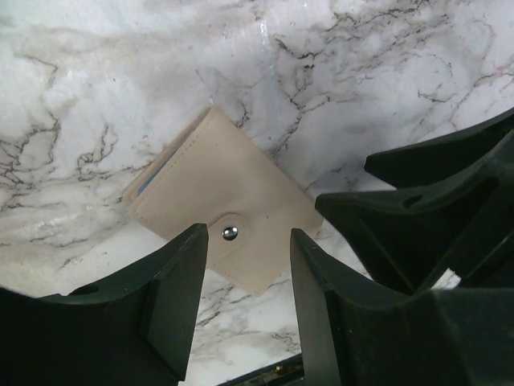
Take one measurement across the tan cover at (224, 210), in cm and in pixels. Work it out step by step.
Physical size ≈ 11.0 cm
Endpoints: (163, 151), (284, 269)
Apparent size = √((284 − 163)² + (269 − 151)²) = 169 px
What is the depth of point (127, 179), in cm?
18.4
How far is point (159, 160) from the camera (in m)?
0.18
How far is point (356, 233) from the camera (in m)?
0.18
